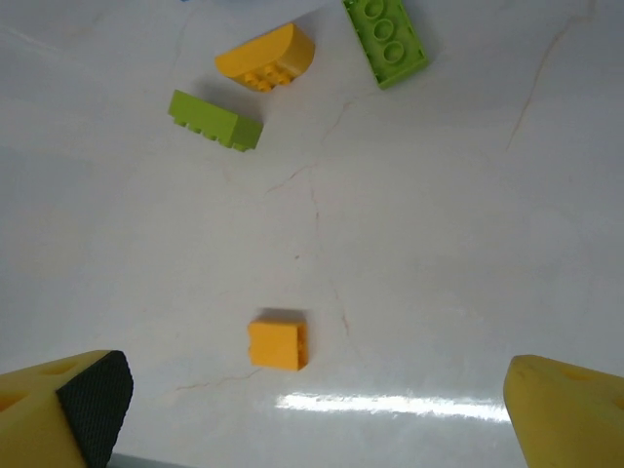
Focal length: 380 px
the orange lego at column 269, row 60 real-world length: 59 millimetres
width across the lime green brick at column 237, row 132: 23 millimetres
max dimension of the lime green brick at column 237, row 132: 70 millimetres
width of the orange lego at column 269, row 60: 33 millimetres
real distance the orange lego at column 269, row 60 to the lime green brick at column 237, row 132: 51 millimetres
